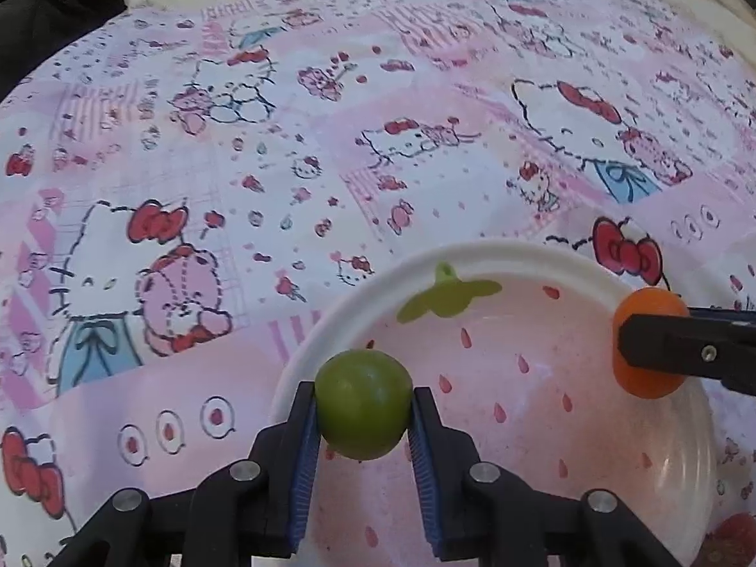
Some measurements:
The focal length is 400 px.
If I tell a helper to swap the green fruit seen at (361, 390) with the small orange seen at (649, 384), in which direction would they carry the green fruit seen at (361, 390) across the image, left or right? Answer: right
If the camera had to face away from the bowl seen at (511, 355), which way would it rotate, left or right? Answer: left
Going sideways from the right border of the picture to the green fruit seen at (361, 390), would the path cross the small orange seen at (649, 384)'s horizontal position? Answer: yes
